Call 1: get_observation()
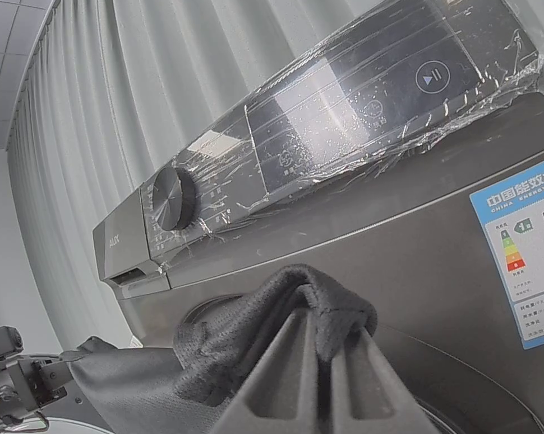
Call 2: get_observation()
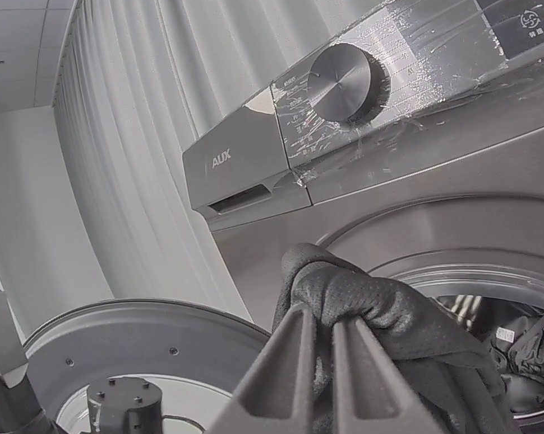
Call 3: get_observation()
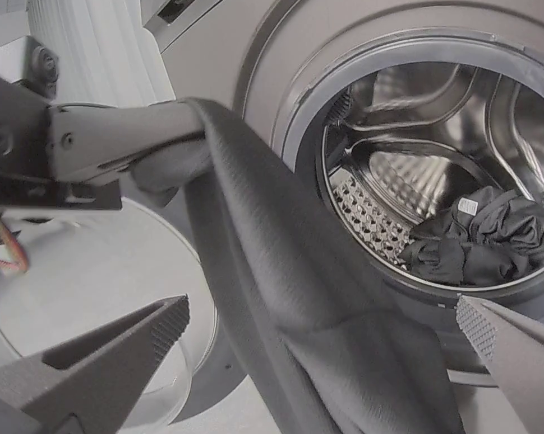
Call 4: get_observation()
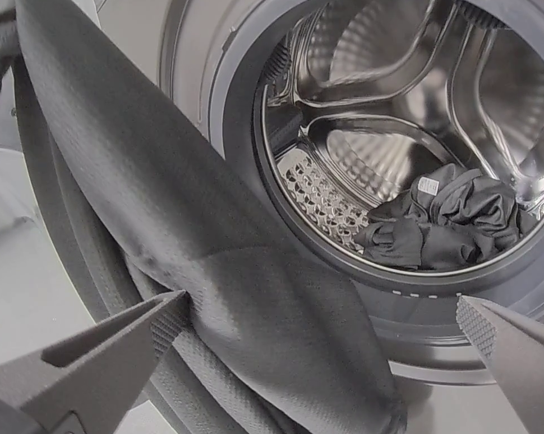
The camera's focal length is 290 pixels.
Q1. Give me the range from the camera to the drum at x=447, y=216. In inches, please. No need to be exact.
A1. 14 in.

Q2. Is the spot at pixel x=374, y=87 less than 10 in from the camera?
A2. No.

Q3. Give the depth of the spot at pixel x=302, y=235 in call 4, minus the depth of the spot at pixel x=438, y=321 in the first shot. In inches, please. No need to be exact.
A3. 7 in.

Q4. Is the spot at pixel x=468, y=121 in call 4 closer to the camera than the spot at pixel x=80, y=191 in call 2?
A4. Yes.

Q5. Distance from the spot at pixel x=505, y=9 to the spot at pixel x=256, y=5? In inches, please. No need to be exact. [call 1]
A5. 36 in.

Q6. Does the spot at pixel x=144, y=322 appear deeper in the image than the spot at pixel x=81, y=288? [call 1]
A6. No.

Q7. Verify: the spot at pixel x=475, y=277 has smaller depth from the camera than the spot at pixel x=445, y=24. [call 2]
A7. No.

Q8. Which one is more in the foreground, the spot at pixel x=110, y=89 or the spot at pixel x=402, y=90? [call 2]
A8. The spot at pixel x=402, y=90.

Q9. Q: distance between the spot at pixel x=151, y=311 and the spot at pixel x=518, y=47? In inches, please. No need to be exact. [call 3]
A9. 9 in.

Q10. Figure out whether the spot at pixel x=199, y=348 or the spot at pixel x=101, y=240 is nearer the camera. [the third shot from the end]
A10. The spot at pixel x=199, y=348.

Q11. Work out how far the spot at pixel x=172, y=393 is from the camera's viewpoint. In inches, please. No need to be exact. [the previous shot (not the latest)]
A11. 15 in.

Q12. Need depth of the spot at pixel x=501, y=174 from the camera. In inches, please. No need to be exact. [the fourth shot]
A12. 14 in.

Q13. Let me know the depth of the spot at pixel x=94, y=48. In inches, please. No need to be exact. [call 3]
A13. 62 in.

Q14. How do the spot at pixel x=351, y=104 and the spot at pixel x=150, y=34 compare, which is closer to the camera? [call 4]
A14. The spot at pixel x=150, y=34.

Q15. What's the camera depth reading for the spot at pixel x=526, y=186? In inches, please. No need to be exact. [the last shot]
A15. 14 in.

